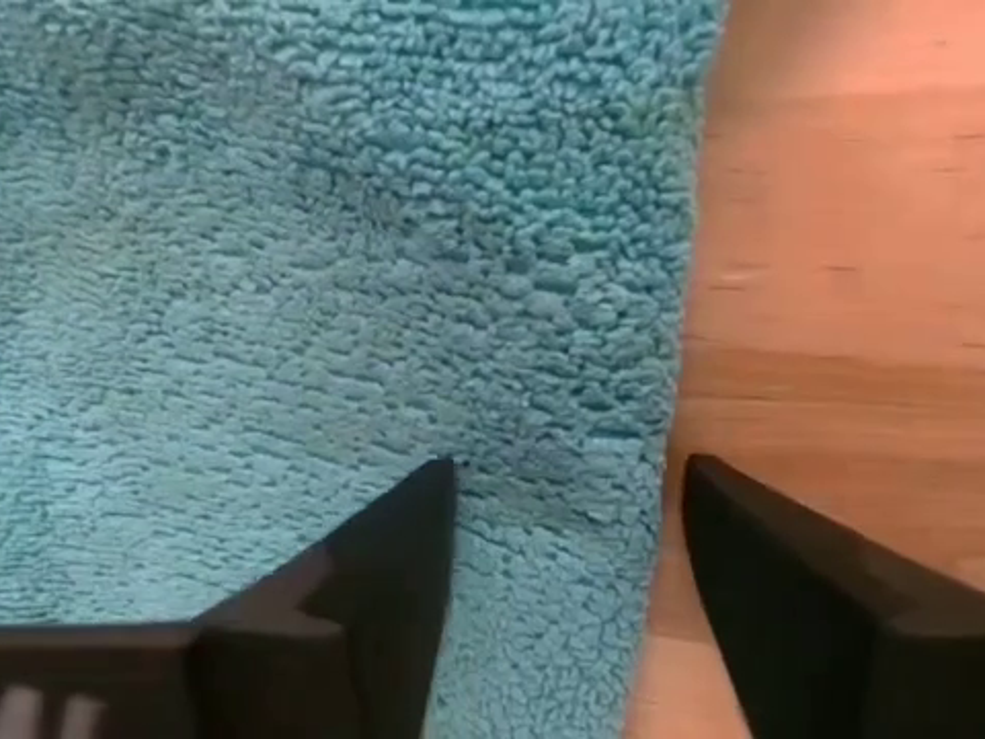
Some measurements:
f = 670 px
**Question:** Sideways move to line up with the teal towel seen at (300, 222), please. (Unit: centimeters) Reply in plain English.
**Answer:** Seen from the wrist camera, the teal towel seen at (300, 222) is offset from the fingertips by 4.7 cm to the left.

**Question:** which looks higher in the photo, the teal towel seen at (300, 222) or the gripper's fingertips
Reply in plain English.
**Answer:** In the photo, the teal towel seen at (300, 222) appears higher than the gripper's fingertips.

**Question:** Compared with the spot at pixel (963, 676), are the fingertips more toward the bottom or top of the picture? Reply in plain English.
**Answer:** The fingertips are closer to the top edge than the spot at pixel (963, 676).

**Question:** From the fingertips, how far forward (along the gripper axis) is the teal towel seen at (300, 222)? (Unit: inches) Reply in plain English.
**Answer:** Along where the gripper points, the separation between its tips and the teal towel seen at (300, 222) is 0.7 in.

